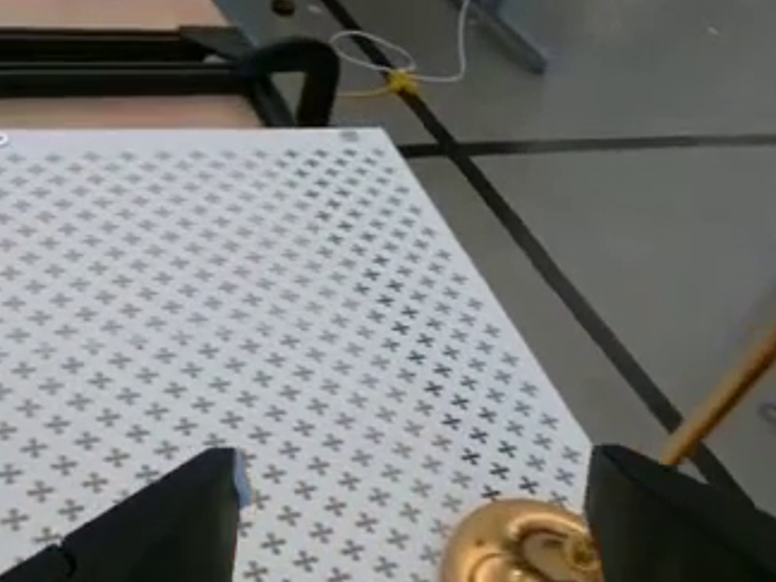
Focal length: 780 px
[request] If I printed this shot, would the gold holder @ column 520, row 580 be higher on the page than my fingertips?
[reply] No
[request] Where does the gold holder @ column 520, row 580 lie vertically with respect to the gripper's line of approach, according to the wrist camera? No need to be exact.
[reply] Down 93 mm
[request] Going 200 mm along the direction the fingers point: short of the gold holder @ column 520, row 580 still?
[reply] No
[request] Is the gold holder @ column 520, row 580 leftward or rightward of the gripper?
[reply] Right
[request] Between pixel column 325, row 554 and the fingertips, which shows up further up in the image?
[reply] The fingertips
